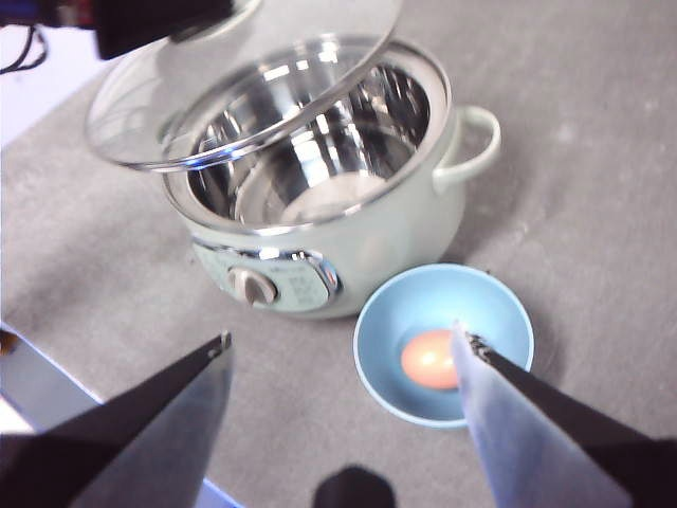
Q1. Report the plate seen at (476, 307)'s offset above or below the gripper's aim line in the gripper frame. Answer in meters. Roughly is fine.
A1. Shift 0.10 m down.

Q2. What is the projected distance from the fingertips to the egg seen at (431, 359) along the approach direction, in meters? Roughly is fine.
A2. Roughly 0.17 m ahead of the tips.

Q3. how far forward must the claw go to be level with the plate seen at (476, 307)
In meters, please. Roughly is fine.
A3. About 0.21 m.

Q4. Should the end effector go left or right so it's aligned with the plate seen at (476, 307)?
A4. Right, I think.

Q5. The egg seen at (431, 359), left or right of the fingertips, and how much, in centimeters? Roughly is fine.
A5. Close to 6 cm to the right.

